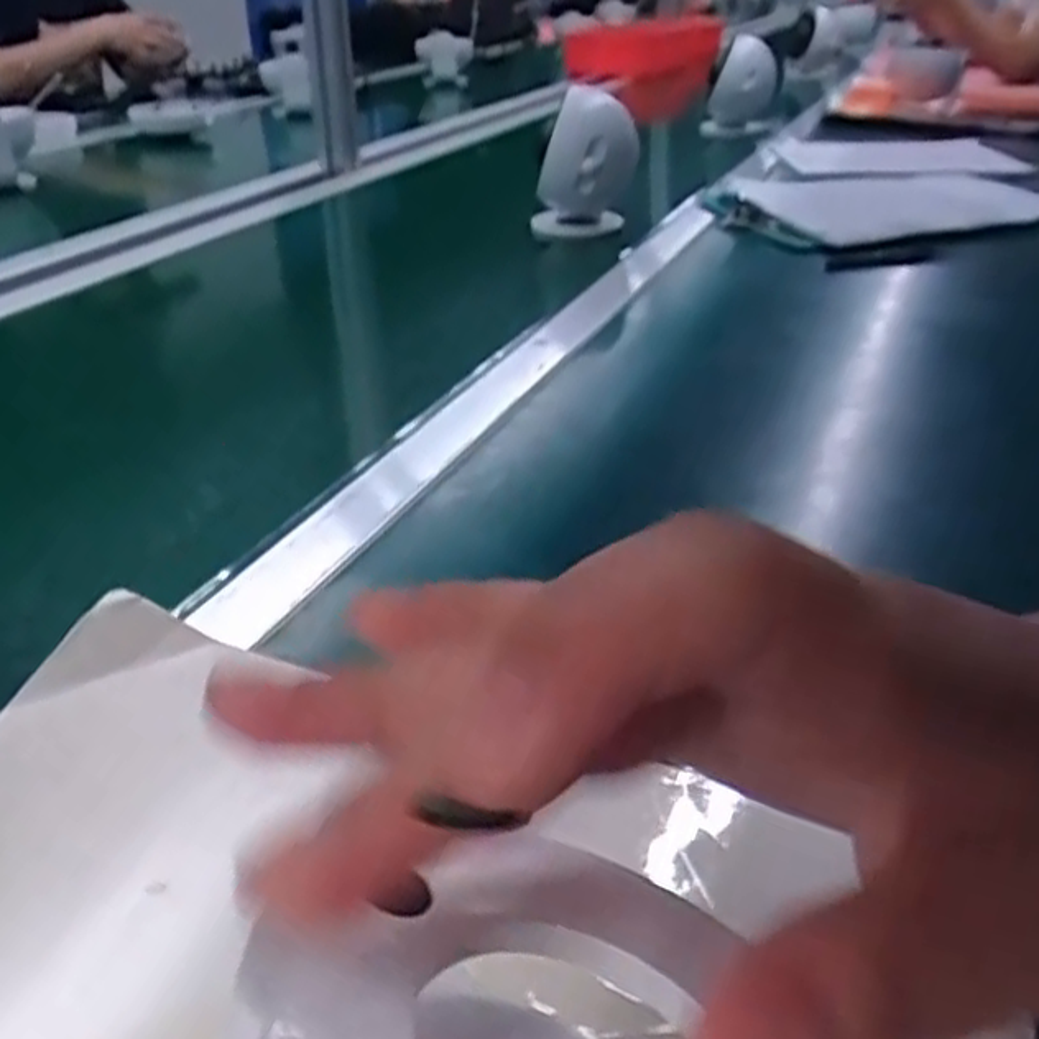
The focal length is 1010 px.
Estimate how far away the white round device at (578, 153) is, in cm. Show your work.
Endpoints: (599, 85), (563, 239)
Real span ≈ 15.0 cm
Apparent span = √((599 - 563)² + (239 - 85)²) = 158 px
Distance = focal length × real span / apparent span = 1010 × 15.0 / 158 = 95.9 cm
